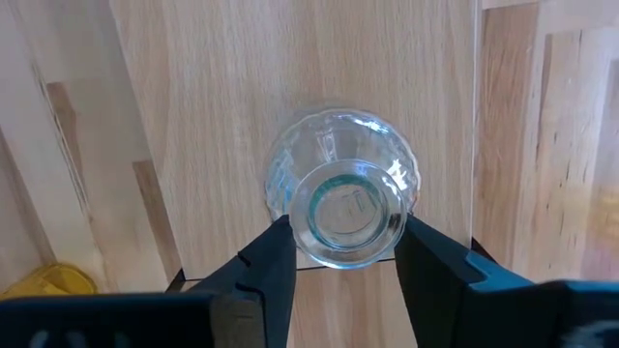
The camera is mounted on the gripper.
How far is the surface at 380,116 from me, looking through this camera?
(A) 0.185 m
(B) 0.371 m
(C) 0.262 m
A
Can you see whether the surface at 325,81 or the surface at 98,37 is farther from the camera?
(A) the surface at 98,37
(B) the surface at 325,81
A
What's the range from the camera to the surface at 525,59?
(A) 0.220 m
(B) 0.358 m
A
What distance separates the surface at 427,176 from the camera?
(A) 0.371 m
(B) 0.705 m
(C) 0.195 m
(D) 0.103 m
C
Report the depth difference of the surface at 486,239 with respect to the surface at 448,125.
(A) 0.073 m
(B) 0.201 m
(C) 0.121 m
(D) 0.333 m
A
